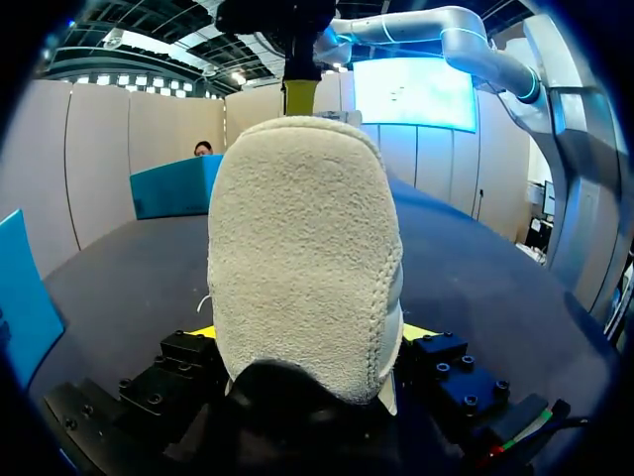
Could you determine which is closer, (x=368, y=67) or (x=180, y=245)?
(x=180, y=245)

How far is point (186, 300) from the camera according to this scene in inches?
6.59

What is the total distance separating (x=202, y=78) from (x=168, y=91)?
114.7 cm

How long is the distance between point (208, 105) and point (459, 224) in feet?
9.93

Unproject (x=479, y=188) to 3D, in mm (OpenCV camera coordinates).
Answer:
(1885, -618, 1788)

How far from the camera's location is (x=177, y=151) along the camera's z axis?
1911mm

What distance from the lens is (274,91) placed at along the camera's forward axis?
2.05 metres

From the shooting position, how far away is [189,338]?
7.0 centimetres

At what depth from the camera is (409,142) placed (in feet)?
6.07

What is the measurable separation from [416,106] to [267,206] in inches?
71.91

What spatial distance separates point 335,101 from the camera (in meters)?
1.90

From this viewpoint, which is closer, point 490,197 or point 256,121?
point 490,197

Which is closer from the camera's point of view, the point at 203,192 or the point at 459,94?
the point at 203,192

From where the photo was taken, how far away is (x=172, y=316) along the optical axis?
14.6cm

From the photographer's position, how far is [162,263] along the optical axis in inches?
9.14

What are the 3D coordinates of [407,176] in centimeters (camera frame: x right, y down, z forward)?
(98.8, -71.4, 200.3)

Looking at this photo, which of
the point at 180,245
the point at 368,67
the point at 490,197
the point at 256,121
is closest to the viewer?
the point at 180,245

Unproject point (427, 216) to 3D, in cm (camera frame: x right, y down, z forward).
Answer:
(24.6, -5.8, 40.9)

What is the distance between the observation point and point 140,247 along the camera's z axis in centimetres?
28.3

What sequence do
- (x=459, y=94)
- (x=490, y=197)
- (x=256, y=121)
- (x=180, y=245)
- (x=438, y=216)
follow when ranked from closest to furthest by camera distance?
1. (x=180, y=245)
2. (x=438, y=216)
3. (x=459, y=94)
4. (x=490, y=197)
5. (x=256, y=121)

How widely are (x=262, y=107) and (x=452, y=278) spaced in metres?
2.76

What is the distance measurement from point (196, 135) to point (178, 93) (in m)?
1.91

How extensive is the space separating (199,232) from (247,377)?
13.85 inches
